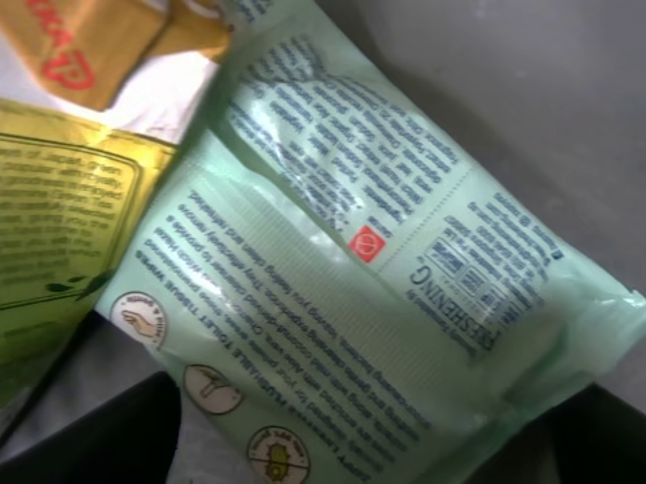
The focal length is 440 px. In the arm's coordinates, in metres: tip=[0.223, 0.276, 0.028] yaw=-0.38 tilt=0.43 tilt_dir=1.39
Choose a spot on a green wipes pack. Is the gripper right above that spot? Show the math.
Green wipes pack: pixel (370, 295)
Spot straight below the gripper: (355, 398)
Offset right in the image ~ 0.004 m
Offset up in the image ~ 0.024 m
Image right, in the arm's axes = (cos(yaw), sin(yaw)) = (cos(-0.38), sin(-0.38)) = (0.929, -0.371)
Image up, in the arm's axes = (-sin(yaw), cos(yaw)) = (0.371, 0.929)
Move = offset right * image right + offset up * image up = 0.004 * (0.929, -0.371) + 0.024 * (0.371, 0.929) = (0.013, 0.021) m
Goal = tip + move = (0.223, 0.276) + (0.013, 0.021) = (0.236, 0.297) m
Length of the move = sqrt(0.013**2 + 0.021**2) = 0.025 m
Lined up (within 0.02 m)? 0.025 >= 0.02, so no
